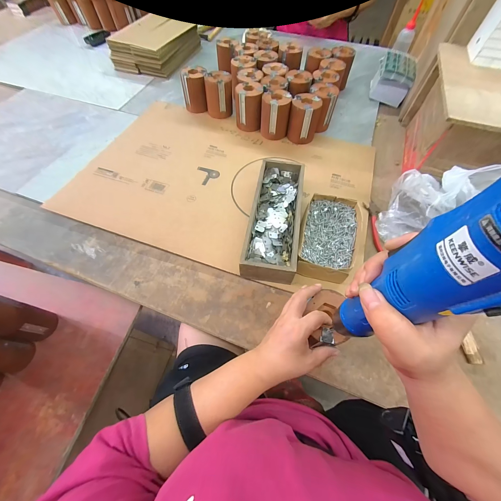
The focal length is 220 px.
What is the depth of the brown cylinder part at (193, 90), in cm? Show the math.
Edges: (194, 67), (194, 113)
True size ≈ 14.3 cm
Size in pixels = 113 - 67 = 46 px
Distance from the camera = focal length * true size / size in pixels = 220 * 14.3 / 46 = 68.4 cm
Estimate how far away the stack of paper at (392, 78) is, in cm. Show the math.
Edges: (404, 53), (383, 104)
True size ≈ 18.2 cm
Size in pixels = sqrt((404 - 383)^2 + (104 - 53)^2) = 55 px
Distance from the camera = focal length * true size / size in pixels = 220 * 18.2 / 55 = 72.8 cm
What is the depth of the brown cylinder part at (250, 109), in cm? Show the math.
Edges: (251, 81), (251, 132)
True size ≈ 14.9 cm
Size in pixels = 132 - 81 = 51 px
Distance from the camera = focal length * true size / size in pixels = 220 * 14.9 / 51 = 64.3 cm
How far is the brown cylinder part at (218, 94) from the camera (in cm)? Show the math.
Edges: (217, 70), (220, 119)
True size ≈ 14.8 cm
Size in pixels = sqrt((220 - 217)^2 + (119 - 70)^2) = 49 px
Distance from the camera = focal length * true size / size in pixels = 220 * 14.8 / 49 = 66.4 cm
